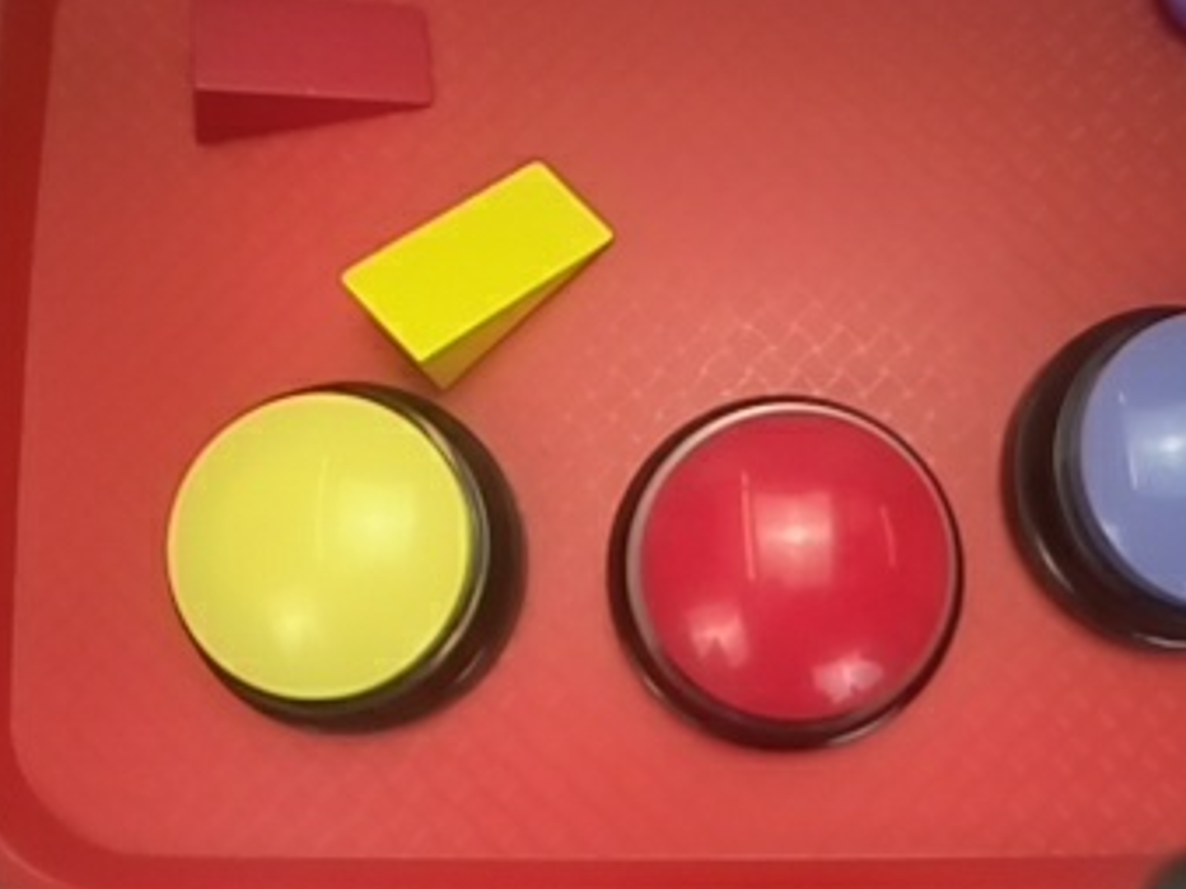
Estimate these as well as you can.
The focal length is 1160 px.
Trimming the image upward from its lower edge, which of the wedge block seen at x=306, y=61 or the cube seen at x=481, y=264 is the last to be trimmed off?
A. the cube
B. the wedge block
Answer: B.
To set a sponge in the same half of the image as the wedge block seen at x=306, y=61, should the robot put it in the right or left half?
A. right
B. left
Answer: B.
